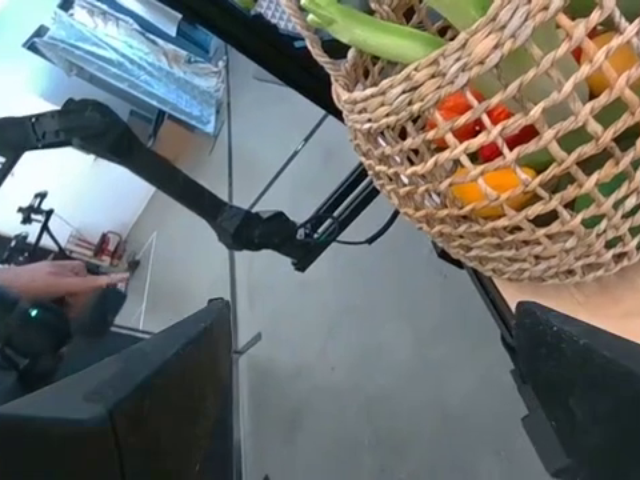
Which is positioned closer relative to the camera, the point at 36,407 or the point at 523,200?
the point at 36,407

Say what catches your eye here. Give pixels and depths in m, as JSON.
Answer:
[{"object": "basket", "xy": [543, 160], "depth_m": 0.286}]

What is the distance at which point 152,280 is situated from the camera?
179.20 inches

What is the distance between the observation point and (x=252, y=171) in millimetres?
3588

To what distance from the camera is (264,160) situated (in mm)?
3470

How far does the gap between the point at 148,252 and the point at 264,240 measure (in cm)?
480.7

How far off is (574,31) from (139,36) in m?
5.937

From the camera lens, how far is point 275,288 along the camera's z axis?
2608mm

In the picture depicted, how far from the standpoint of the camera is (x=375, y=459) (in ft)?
5.063

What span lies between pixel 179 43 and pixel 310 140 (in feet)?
12.115

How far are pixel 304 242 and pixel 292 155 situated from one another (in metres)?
2.436

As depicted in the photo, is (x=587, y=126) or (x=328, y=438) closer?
(x=587, y=126)

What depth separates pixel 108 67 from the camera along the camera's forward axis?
462.7cm

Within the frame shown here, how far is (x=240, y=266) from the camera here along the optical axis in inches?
122.30

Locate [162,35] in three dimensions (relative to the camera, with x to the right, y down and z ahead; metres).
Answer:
(-1.981, -2.576, 5.520)

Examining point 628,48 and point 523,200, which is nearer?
point 628,48

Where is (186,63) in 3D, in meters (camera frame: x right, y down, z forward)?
(-1.654, -2.190, 5.432)

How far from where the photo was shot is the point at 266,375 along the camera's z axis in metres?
2.325
